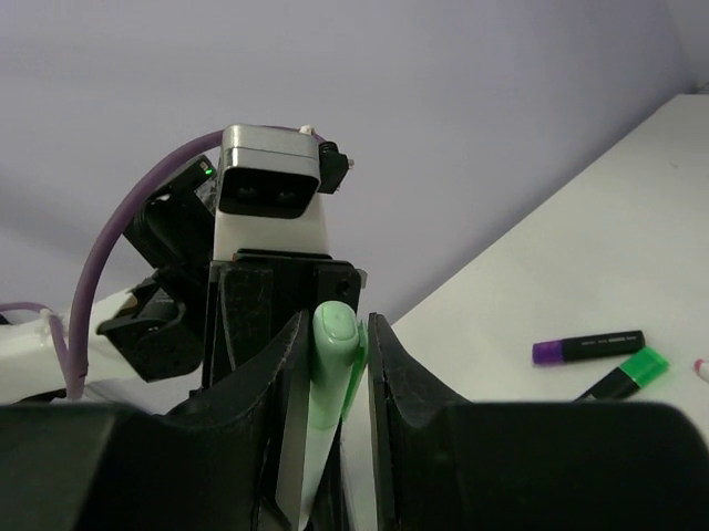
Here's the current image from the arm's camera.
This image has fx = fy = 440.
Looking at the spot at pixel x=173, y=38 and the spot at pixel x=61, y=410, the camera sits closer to the spot at pixel x=61, y=410.
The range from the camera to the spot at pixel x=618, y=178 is 59 cm.
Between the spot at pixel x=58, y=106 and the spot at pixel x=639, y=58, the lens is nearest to the spot at pixel x=58, y=106.
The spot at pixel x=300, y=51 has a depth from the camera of 55 cm.
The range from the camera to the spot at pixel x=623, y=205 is 55 cm.
